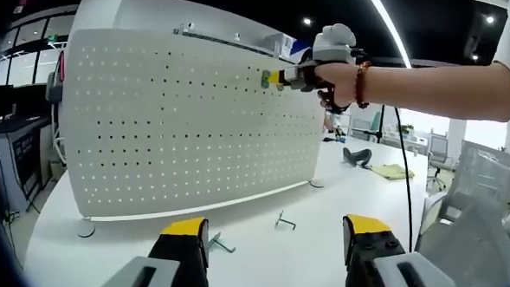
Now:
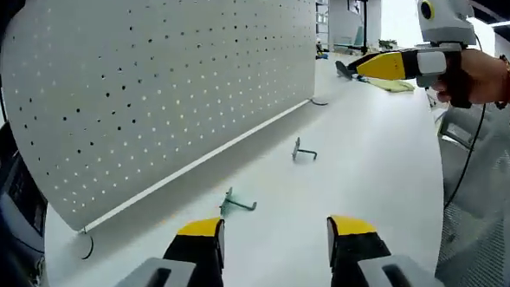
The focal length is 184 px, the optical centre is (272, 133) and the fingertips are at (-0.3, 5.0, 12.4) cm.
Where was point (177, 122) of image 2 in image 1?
[182, 176]
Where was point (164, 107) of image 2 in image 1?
[175, 161]
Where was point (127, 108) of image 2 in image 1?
[147, 152]
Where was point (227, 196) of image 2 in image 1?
[214, 237]
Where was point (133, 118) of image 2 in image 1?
[150, 160]
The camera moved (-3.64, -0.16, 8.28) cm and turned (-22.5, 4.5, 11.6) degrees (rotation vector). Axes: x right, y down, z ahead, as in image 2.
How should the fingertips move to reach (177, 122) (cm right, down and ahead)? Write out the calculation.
Same point in image 1: (182, 176)
Lens distortion: too large to triangulate
Estimated depth ~ 26.7 cm
Right of the camera ~ -15.2 cm
Down from the camera ~ -1.7 cm
From the fingertips = (right, down, depth) - fingertips = (-15.2, -1.7, 26.7) - (-0.3, 5.0, 12.4) = (-14.9, -6.7, 14.3) cm
Would the fingertips close on that exact spot? no
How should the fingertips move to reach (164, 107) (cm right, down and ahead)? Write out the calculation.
Same point in image 1: (175, 161)
Lens distortion: too large to triangulate
Estimated depth ~ 24.2 cm
Right of the camera ~ -16.3 cm
Down from the camera ~ -4.0 cm
From the fingertips = (right, down, depth) - fingertips = (-16.3, -4.0, 24.2) - (-0.3, 5.0, 12.4) = (-16.0, -9.0, 11.8) cm
Would the fingertips close on that exact spot? no
